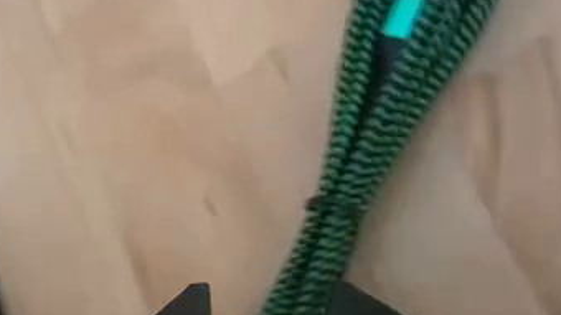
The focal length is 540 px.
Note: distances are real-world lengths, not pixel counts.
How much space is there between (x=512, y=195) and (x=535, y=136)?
0.013m

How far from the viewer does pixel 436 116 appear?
13.0 centimetres

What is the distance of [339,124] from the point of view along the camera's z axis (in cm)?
12.6

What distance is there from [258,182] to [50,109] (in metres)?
0.085

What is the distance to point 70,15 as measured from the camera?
18.4 cm

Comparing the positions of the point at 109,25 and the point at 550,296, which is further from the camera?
the point at 109,25

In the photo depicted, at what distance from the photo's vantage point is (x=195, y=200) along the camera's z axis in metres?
0.151

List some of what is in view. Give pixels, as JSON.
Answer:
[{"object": "coiled green-and-black braided USB cable", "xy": [358, 193]}]

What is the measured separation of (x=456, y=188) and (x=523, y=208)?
14 millimetres

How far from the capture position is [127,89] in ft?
0.552

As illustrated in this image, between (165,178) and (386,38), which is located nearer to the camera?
(386,38)

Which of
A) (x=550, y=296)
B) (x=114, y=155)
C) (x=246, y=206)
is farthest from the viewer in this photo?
(x=114, y=155)

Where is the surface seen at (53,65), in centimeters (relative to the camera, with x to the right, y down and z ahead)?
(-8.0, -3.3, 18.4)

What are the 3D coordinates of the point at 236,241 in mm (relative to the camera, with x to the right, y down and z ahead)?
(-12, 23, 143)

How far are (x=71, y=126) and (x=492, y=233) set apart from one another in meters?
0.131

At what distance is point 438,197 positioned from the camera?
0.126 metres

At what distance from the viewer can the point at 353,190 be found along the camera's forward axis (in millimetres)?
124

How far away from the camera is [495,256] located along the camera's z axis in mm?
119
